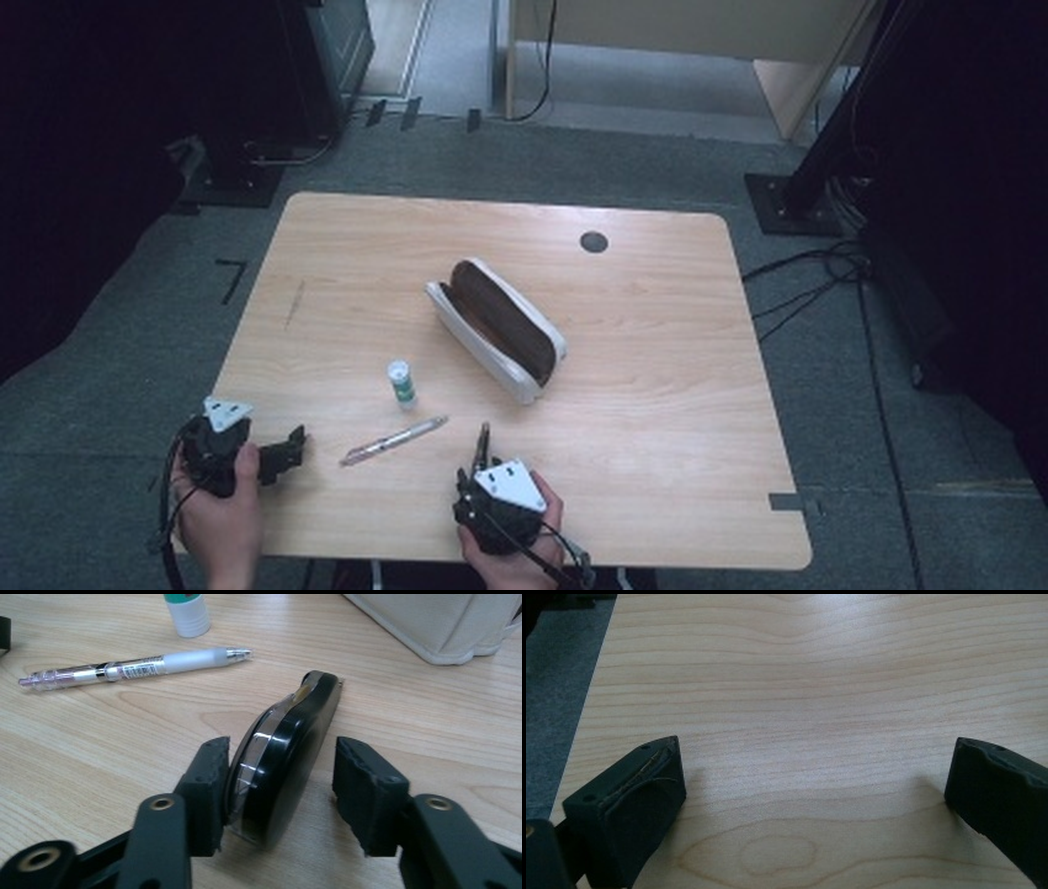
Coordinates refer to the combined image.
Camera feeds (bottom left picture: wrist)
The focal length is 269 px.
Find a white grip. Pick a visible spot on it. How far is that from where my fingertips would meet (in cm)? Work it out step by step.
Where the fingertips would meet: at (281, 757), depth ≈ 11.2 cm
White grip: at (195, 659), depth ≈ 16.2 cm
Ahead = object depth - fingertip depth = 16.2 - 11.2 = 5.0 cm
Right of the fingertips ≈ -4.8 cm
Down from the fingertips ≈ -5.6 cm
Distance = √(ahead² + right² + down²) = √(5.0² + (-4.8)² + (-5.6)²) = 8.9 cm
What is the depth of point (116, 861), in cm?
6.2
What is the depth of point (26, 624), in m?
0.23
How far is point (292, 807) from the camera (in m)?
0.10
